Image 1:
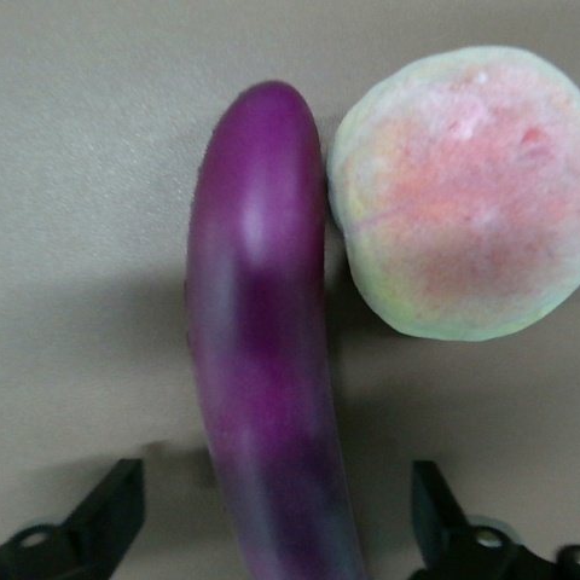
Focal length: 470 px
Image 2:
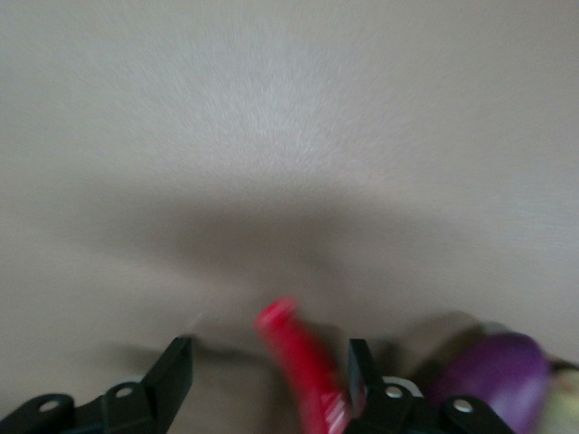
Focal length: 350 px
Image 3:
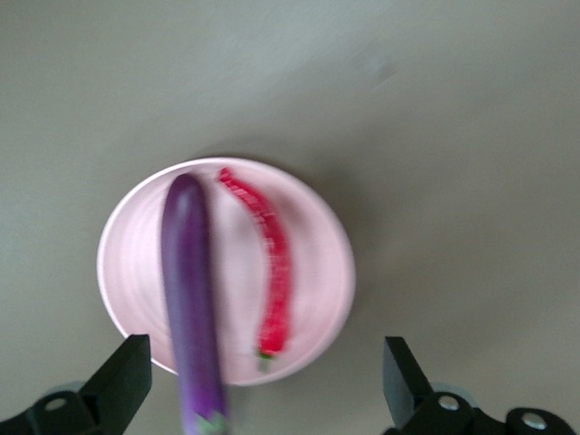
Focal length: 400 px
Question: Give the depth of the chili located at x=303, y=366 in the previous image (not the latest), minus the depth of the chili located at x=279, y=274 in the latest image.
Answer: -176 mm

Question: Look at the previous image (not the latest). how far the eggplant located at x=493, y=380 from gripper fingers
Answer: ~93 mm

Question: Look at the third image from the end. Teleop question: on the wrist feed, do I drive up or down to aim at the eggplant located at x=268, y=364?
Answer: up

